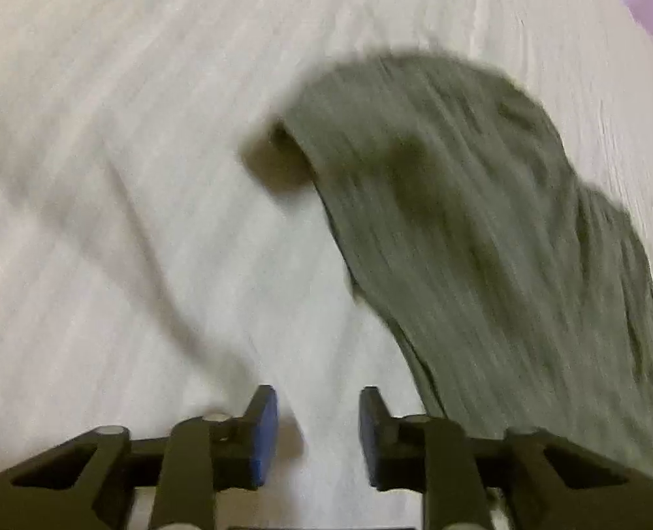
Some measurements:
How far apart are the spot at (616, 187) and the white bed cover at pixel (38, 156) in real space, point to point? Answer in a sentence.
The white bed cover at pixel (38, 156) lies at a distance from the spot at (616, 187) of about 54.0 cm.
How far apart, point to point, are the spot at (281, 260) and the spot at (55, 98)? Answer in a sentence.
The straight-line distance between the spot at (281, 260) and the spot at (55, 98) is 12.5 cm.
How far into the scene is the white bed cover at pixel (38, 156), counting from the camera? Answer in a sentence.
The range from the camera to the white bed cover at pixel (38, 156) is 16.9 cm.
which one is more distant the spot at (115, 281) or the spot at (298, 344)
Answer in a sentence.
Between the spot at (115, 281) and the spot at (298, 344), the more distant from the lens is the spot at (298, 344).
